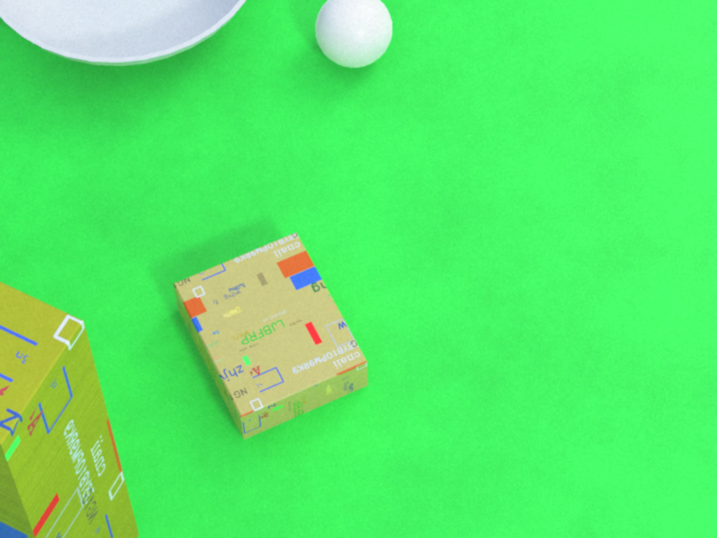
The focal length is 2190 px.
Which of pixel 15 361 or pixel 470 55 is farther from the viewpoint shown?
pixel 470 55

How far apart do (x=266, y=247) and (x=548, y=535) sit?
8.21 inches

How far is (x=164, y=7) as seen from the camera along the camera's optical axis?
4.082ft

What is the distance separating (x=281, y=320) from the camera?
111.6 centimetres

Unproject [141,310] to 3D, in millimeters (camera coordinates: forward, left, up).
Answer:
(1151, 114, -22)

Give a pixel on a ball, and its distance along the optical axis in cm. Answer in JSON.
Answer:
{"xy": [353, 31], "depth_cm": 119.2}

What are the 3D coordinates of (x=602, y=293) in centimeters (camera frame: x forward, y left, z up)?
(115.3, -12.9, -1.3)

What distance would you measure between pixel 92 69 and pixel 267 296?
0.194 m

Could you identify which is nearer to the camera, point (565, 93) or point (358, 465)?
point (358, 465)

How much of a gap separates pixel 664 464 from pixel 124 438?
0.275 meters

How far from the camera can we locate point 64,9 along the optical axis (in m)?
1.244

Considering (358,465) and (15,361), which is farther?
(358,465)

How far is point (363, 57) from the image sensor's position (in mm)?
1202

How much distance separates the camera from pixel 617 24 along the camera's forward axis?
1.239 m

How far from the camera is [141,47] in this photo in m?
1.225

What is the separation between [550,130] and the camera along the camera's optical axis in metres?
1.204

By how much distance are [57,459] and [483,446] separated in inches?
10.29

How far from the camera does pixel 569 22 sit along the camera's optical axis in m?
1.240
